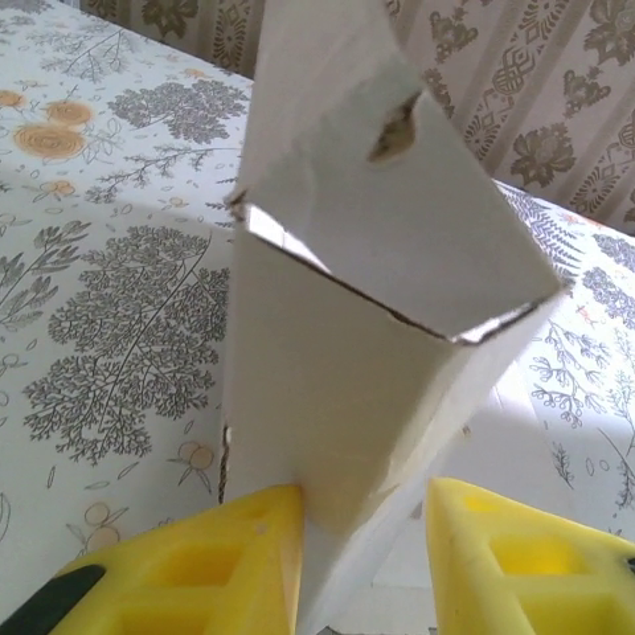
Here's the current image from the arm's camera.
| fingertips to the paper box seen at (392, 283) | 54 mm. |
